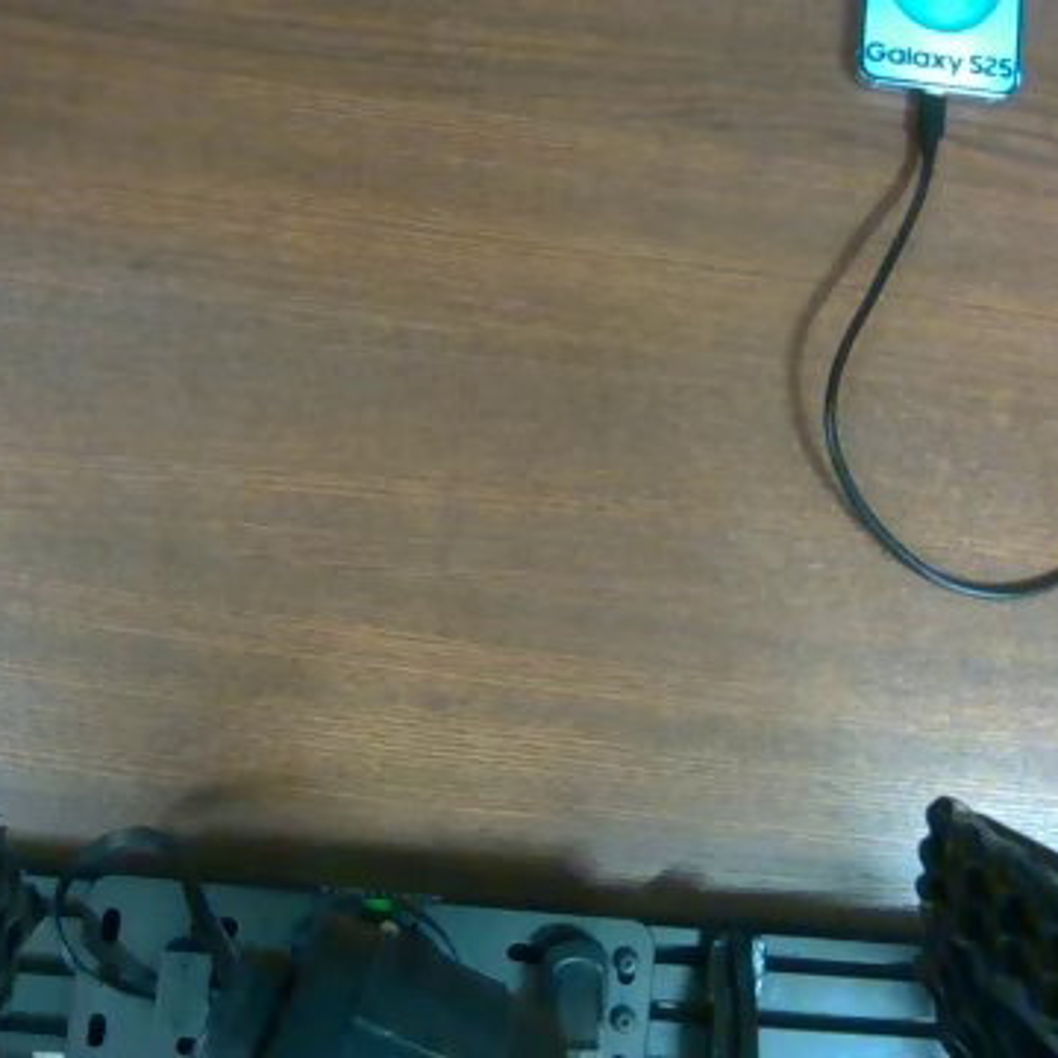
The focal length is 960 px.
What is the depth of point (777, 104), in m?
0.402
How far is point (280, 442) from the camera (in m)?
0.373
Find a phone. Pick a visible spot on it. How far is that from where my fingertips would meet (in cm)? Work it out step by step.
Where the fingertips would meet: at (472, 869), depth ~ 9.5 cm
Phone: at (938, 45), depth ~ 40.2 cm
Ahead = object depth - fingertip depth = 40.2 - 9.5 = 30.7 cm
Right of the fingertips ~ 19.5 cm
Down from the fingertips ~ -24.0 cm
Total distance = sqrt(ahead**2 + right**2 + down**2) = sqrt(30.7**2 + 19.5**2 + (-24.0)**2) = 43.6 cm
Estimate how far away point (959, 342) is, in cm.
39.8
